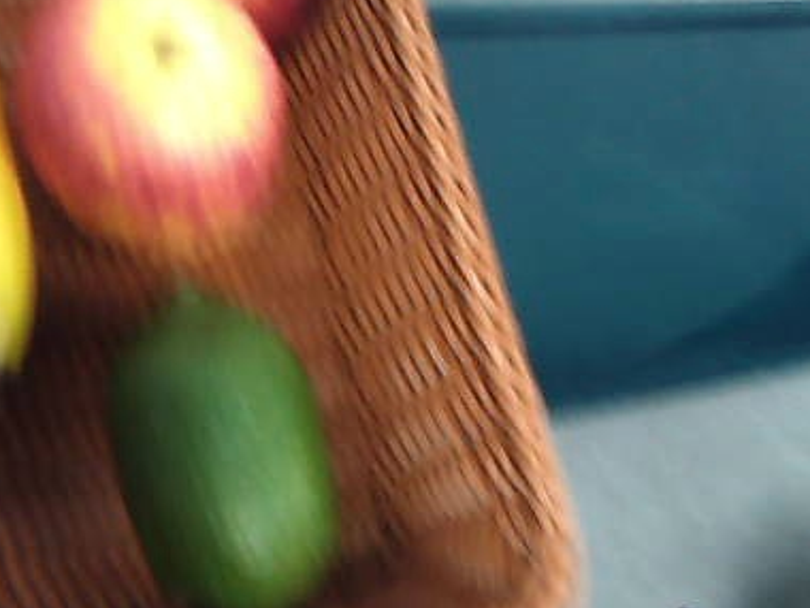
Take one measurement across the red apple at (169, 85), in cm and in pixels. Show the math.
Real size ≈ 6.9 cm
Edges: (53, 191), (247, 15)
Size in the image = √((247 − 53)² + (191 − 15)²) = 262 px
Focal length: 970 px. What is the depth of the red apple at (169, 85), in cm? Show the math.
Distance = focal length × real size / size in the image = 970 × 6.9 / 262 = 25.5 cm
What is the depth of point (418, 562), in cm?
28.3
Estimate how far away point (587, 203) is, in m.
0.373
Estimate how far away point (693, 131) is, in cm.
40.4
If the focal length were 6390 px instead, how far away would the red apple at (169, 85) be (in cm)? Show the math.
Distance = focal length × real size / size in the image = 6390 × 6.9 / 262 = 168.3 cm
